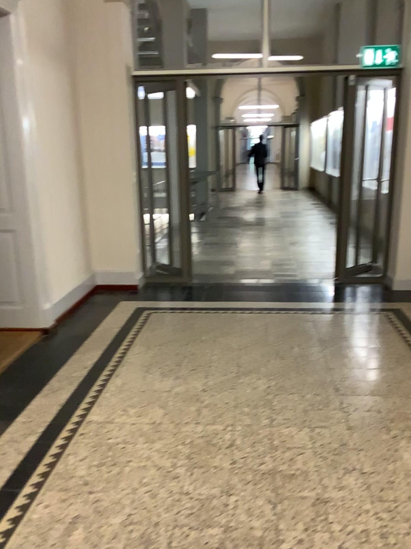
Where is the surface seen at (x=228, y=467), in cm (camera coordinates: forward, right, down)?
(251, 11, 90)

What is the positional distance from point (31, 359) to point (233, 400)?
5.14 ft

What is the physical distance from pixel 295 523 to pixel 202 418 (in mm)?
947

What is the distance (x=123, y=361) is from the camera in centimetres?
380

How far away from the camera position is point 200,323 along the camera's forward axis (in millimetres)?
4585

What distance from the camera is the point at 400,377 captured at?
11.4ft

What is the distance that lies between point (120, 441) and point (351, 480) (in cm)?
114

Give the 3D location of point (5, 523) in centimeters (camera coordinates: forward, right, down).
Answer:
(215, -80, 99)

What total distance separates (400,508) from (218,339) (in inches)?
85.9

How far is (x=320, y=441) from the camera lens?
2705 millimetres

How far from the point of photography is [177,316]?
15.8ft

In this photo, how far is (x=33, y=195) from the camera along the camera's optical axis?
166 inches

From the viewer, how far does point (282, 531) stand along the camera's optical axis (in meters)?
2.08

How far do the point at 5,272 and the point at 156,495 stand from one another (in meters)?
2.59

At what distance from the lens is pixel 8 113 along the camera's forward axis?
13.1 ft

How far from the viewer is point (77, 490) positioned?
236 cm

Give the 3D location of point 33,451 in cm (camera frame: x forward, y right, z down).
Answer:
(266, -85, 87)

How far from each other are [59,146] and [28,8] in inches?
45.5
